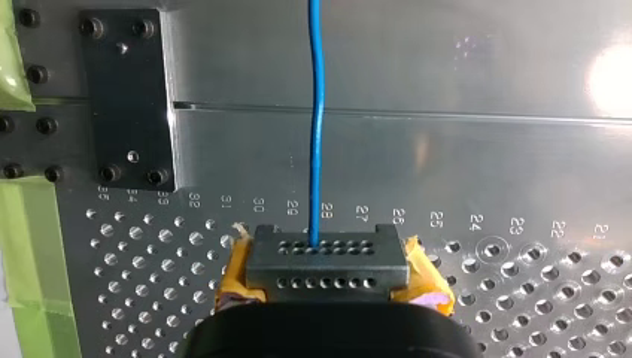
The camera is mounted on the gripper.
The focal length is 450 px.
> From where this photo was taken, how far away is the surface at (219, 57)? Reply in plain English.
The surface at (219, 57) appears at a camera distance of 9.4 inches.
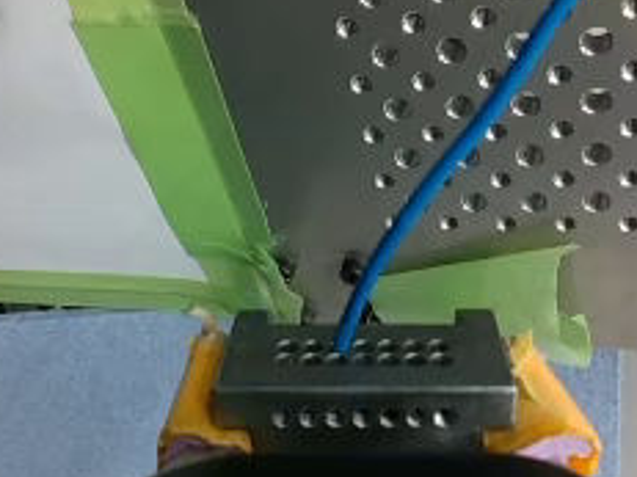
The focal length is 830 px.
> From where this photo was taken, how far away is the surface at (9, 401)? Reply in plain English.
The surface at (9, 401) appears at a camera distance of 17.7 inches.
